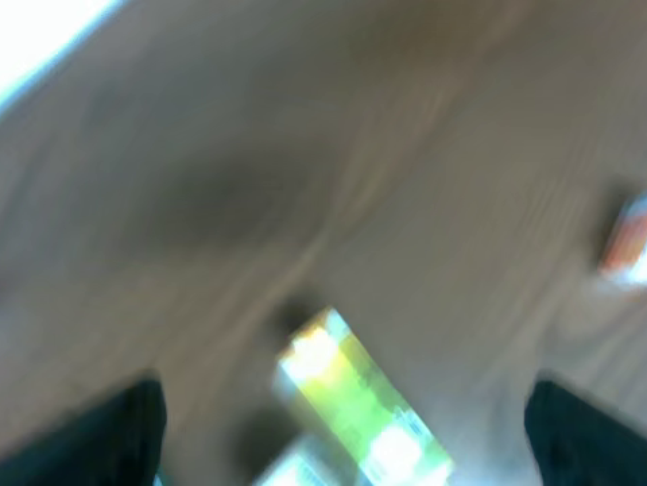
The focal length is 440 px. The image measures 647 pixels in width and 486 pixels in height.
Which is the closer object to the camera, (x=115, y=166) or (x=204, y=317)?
(x=204, y=317)

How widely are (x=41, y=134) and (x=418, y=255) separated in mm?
379

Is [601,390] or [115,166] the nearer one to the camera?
[601,390]

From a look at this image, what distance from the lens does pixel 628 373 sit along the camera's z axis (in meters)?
0.332

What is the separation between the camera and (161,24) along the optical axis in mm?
457

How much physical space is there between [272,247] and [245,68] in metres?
0.187

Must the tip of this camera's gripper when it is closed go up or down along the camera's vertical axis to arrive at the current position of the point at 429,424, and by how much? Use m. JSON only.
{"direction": "down", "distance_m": 0.106}

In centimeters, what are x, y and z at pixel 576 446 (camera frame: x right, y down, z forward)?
(4.3, 3.5, 7.3)

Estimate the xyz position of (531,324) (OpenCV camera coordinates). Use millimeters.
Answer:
(169, 66, 348)

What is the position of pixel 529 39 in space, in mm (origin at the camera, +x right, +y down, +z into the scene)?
(202, -199, 419)

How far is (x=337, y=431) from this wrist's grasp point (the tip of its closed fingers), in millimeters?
212

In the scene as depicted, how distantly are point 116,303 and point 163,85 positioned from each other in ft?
0.705

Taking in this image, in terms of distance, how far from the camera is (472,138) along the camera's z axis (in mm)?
395

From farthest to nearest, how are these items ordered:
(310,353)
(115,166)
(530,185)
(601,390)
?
(115,166)
(530,185)
(601,390)
(310,353)

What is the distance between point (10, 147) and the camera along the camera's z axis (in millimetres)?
431

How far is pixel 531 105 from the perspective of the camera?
0.400 metres

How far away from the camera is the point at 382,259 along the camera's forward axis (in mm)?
372

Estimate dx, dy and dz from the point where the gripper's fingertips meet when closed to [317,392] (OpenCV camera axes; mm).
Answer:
(-6, 67, 200)

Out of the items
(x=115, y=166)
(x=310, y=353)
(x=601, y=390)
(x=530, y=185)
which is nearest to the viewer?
(x=310, y=353)

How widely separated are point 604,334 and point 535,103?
21.4 cm

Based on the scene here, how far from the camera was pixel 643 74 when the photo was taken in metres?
0.400

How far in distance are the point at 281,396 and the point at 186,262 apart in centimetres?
13.9

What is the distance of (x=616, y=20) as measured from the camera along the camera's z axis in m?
0.417

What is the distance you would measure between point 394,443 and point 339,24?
38.5 cm

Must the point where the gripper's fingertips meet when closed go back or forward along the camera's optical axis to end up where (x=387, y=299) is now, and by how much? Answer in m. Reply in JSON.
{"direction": "forward", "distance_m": 0.267}

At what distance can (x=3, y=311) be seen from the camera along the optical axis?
386 mm
